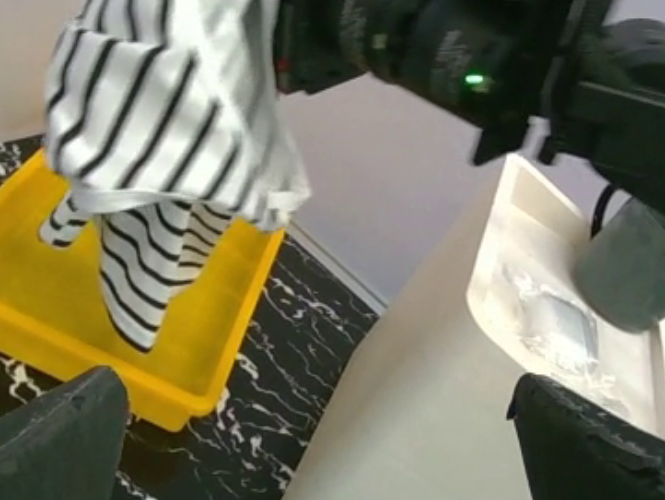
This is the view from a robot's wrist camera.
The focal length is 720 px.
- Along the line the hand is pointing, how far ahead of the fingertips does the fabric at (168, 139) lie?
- About 19.1 cm
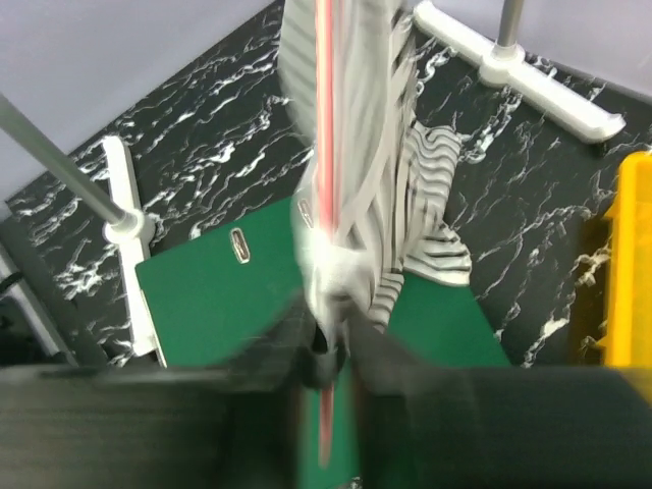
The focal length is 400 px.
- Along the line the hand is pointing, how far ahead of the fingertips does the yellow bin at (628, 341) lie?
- About 6.9 cm
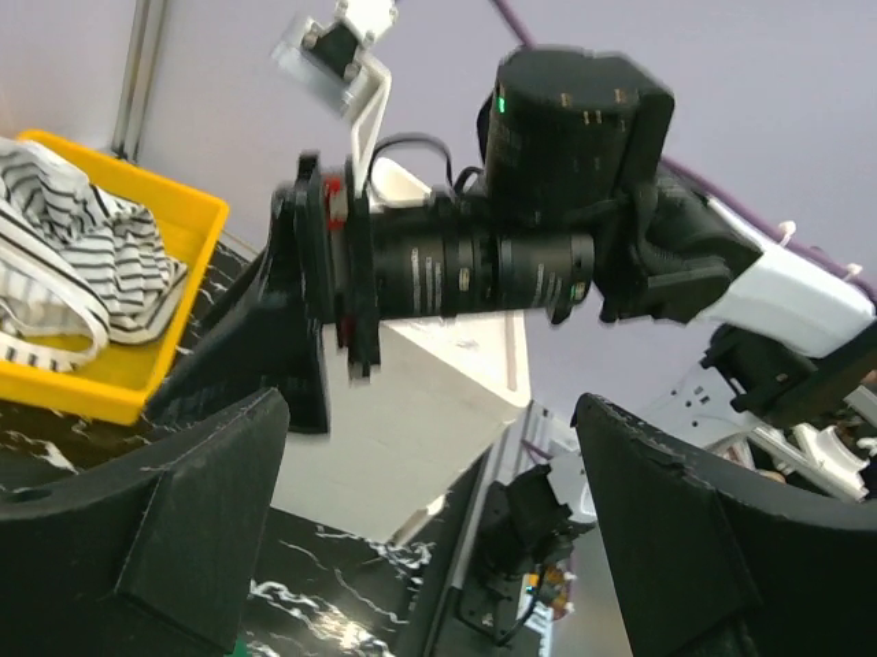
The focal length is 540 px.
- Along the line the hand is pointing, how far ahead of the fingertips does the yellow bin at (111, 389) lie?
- About 18.7 cm
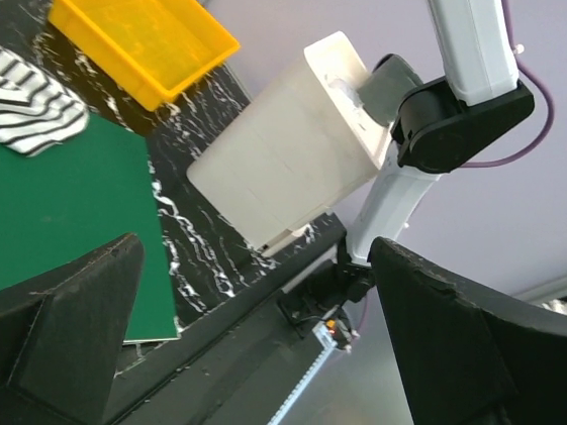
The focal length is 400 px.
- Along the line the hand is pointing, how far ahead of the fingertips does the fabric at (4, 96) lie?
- About 24.6 cm
